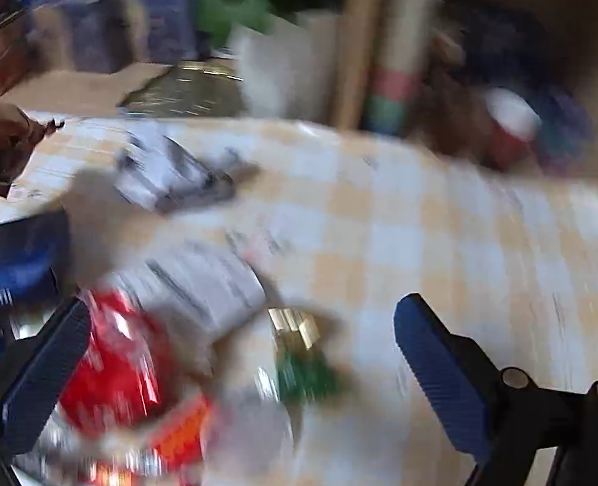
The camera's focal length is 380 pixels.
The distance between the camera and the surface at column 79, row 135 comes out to 43.8cm.
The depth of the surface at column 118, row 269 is 31.8cm.
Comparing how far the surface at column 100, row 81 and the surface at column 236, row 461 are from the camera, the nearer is the surface at column 236, row 461.
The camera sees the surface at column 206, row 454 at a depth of 23.2cm.
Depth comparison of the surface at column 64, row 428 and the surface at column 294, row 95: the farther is the surface at column 294, row 95.
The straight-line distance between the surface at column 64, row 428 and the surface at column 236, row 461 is 13.0cm.
